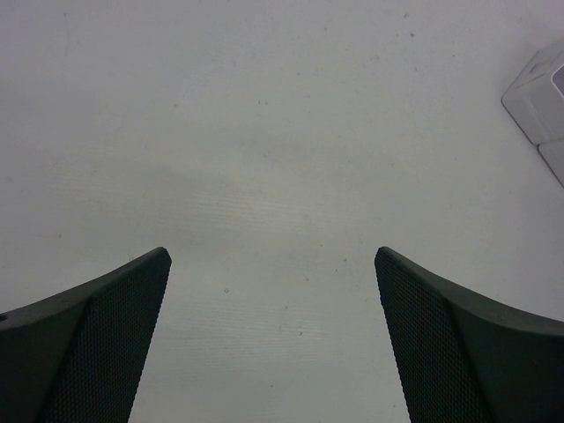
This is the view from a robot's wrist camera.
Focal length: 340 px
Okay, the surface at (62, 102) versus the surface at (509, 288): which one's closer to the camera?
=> surface at (62, 102)
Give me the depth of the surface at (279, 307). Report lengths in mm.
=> 354
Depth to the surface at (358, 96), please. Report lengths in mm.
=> 412
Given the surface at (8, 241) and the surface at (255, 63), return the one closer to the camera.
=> surface at (8, 241)
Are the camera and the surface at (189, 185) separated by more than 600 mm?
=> No
